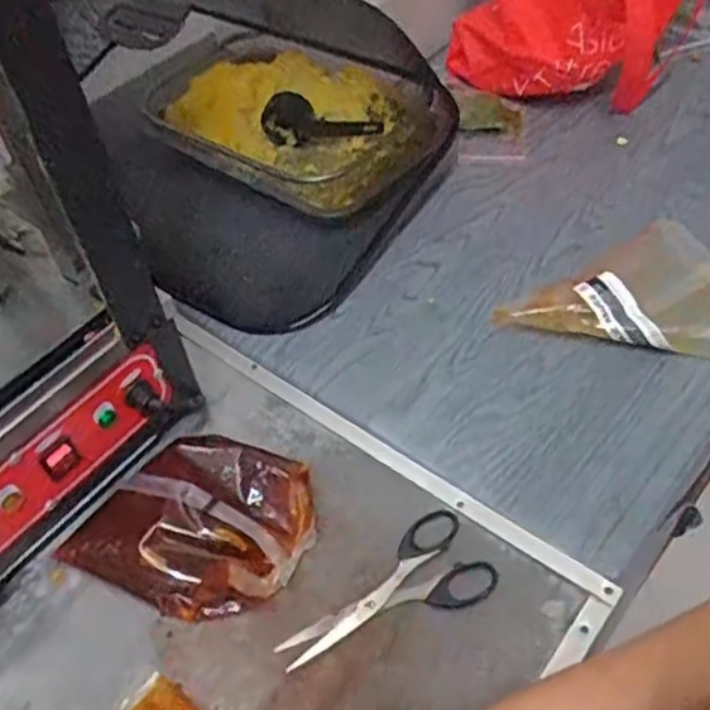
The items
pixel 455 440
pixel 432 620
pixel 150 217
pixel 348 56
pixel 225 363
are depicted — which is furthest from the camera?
pixel 348 56

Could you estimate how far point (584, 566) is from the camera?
0.53 meters

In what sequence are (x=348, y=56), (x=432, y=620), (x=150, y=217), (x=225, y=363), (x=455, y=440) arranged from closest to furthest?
(x=432, y=620) → (x=455, y=440) → (x=225, y=363) → (x=150, y=217) → (x=348, y=56)

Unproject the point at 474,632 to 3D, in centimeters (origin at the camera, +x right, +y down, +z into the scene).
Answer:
(7.9, 18.4, 50.9)

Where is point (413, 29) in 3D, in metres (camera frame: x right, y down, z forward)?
(0.081, -0.448, 1.058)

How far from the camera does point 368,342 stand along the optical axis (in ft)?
2.21

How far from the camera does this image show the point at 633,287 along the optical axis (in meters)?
0.66

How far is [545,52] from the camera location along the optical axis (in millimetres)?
813

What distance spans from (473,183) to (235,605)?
1.667 ft

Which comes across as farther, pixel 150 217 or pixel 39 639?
pixel 150 217

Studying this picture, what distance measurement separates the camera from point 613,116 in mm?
856

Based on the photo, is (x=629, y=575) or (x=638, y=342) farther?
(x=638, y=342)

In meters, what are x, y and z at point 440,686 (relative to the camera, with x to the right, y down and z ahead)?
(0.054, 0.210, 0.485)

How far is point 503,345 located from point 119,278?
12.76 inches

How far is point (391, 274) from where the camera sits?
2.425ft

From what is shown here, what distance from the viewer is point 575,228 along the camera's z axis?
75.5cm

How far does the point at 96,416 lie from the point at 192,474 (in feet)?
0.27

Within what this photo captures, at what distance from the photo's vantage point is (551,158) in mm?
833

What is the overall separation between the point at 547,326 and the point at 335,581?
0.928ft

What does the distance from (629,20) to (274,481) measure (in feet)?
2.02

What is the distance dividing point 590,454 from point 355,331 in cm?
22.3

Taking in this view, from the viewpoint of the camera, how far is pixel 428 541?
548 mm

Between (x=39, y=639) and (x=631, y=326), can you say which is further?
(x=631, y=326)
